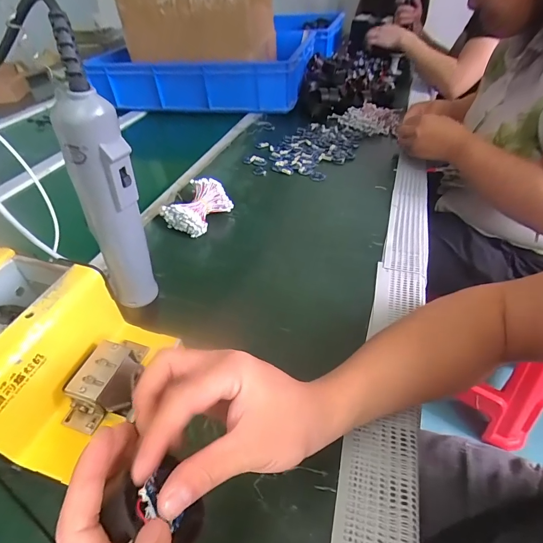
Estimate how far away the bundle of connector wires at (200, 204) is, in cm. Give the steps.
Opposite edges: (169, 228), (222, 184)
True size ≈ 10.8 cm
Size in the image = √((222 - 169)² + (228 - 184)²) = 69 px
Focal length ≈ 350 px
Distance = focal length · true size / size in the image = 350 · 10.8 / 69 = 54.8 cm
